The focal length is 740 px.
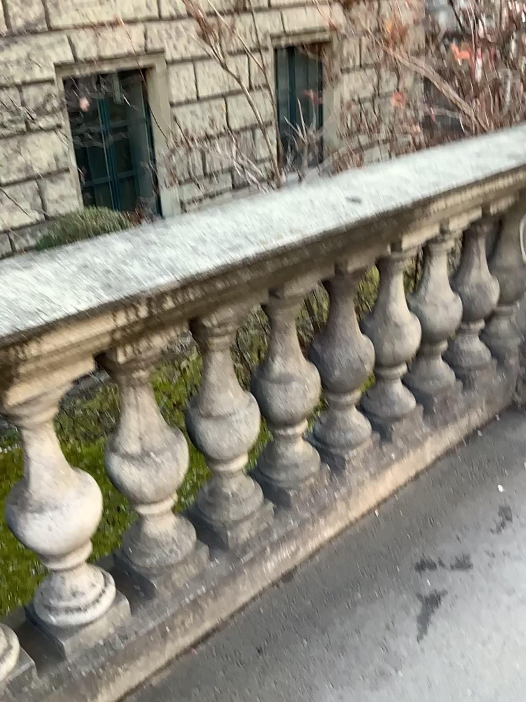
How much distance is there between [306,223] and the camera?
1782mm

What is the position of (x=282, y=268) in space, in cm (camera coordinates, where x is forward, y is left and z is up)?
(174, -5, 19)

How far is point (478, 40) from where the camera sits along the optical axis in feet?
11.6

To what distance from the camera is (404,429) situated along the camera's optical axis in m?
2.53

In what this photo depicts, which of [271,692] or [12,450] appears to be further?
[12,450]

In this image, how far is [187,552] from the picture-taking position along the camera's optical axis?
1920 millimetres

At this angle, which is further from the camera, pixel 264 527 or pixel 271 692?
pixel 264 527

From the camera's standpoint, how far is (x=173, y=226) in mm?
1767

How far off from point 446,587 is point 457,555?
0.48 ft

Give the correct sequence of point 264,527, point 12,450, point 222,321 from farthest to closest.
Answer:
point 12,450
point 264,527
point 222,321

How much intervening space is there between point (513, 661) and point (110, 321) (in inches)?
53.3

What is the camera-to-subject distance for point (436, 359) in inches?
106

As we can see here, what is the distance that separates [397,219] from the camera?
205cm

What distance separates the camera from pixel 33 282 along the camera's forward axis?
4.63 feet

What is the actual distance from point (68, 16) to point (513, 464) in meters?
2.04

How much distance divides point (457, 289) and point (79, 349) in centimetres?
171

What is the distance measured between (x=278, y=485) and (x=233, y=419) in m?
0.34

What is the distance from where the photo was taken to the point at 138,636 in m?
1.80

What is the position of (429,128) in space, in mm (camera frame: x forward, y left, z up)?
(3317, -738, 986)

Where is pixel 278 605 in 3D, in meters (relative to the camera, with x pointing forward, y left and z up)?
(2.08, -0.04, -0.72)

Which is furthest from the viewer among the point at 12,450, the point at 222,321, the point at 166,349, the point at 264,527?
the point at 12,450

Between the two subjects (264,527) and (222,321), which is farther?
(264,527)

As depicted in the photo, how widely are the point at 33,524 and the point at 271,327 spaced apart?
0.79m
